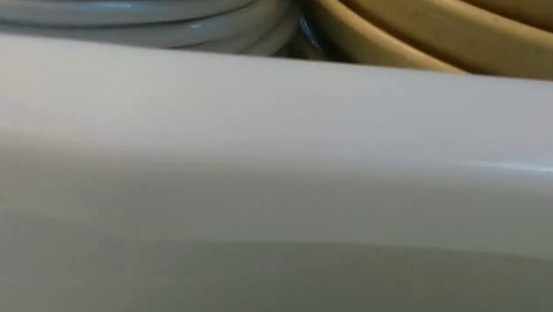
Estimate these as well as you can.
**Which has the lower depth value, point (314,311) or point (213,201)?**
Point (213,201).

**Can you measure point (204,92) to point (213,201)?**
0.8 inches.

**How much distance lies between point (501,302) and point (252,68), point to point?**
2.8 inches.

